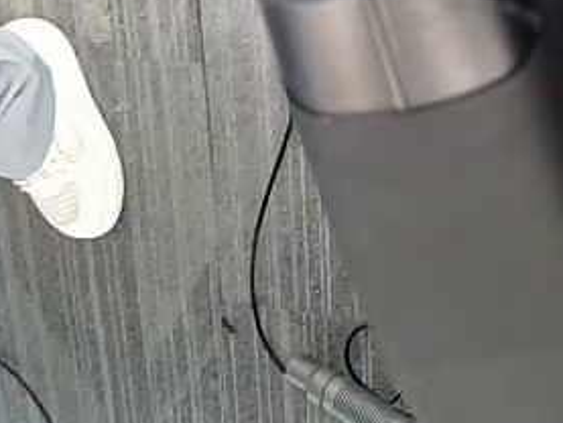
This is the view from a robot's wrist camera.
lens-to-spot at pixel (159, 5) distance: 70.8 cm
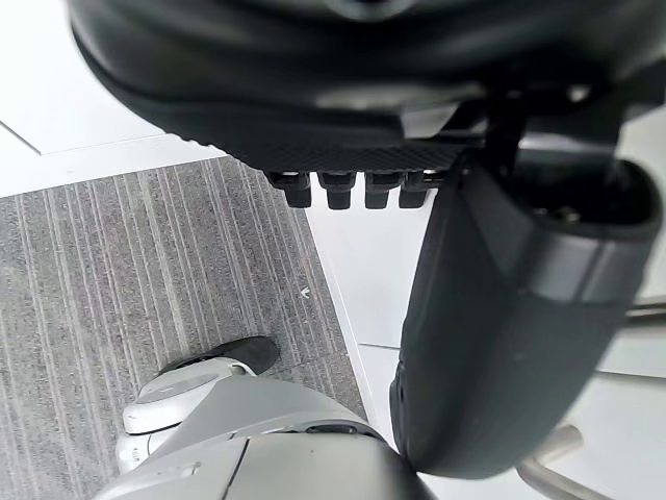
lens-to-spot at pixel (420, 318) distance: 6.5 cm
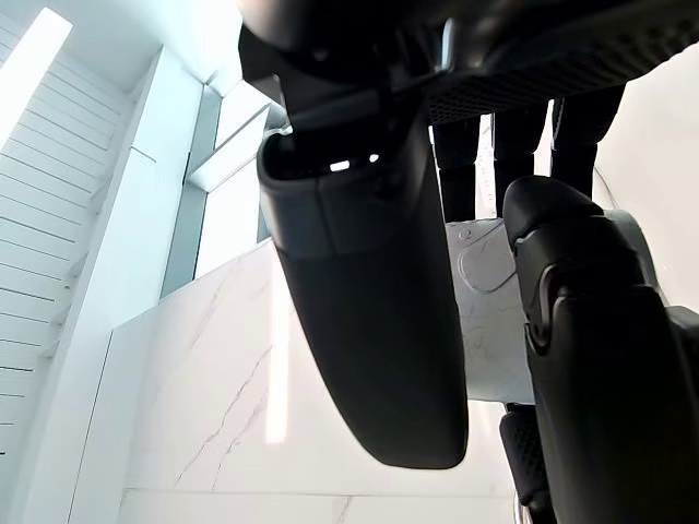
lens-to-spot at pixel (66, 344) distance: 129.9 cm
